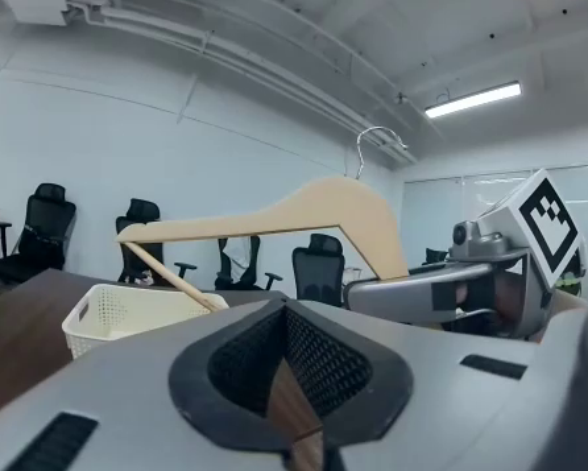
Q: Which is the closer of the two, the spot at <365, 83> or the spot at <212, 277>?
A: spot at <212, 277>
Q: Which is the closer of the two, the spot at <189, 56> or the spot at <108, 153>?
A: spot at <108, 153>
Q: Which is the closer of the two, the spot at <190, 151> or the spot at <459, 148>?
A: spot at <190, 151>
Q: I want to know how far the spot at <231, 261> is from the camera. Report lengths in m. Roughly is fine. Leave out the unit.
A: 2.0
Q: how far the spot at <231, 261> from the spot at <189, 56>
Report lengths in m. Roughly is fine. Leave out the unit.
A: 2.5
